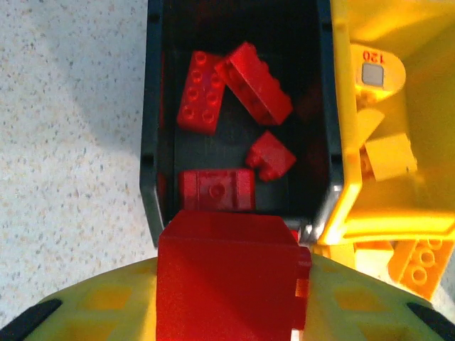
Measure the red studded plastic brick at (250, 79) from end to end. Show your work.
Real size ≈ 6.3 cm
Endpoints: (231, 54), (283, 120)
Size in the image = √((283 - 231)² + (120 - 54)²) = 84 px
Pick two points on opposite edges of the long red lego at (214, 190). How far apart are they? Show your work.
Real size ≈ 5.8 cm
Endpoints: (179, 190), (254, 190)
Size in the image = 254 - 179 = 75 px
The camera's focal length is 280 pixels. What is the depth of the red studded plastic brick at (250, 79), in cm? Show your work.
Distance from the camera = focal length × real size / size in the image = 280 × 6.3 / 84 = 21.0 cm
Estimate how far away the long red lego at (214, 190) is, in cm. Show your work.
Distance from the camera = focal length × real size / size in the image = 280 × 5.8 / 75 = 21.7 cm
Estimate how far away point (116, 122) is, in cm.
23.6
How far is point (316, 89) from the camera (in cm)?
18.2
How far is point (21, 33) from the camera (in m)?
0.239
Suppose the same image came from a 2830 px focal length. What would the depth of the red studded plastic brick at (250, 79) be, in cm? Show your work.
Distance from the camera = focal length × real size / size in the image = 2830 × 6.3 / 84 = 212.2 cm
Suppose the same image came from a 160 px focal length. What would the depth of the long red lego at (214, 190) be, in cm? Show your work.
Distance from the camera = focal length × real size / size in the image = 160 × 5.8 / 75 = 12.4 cm
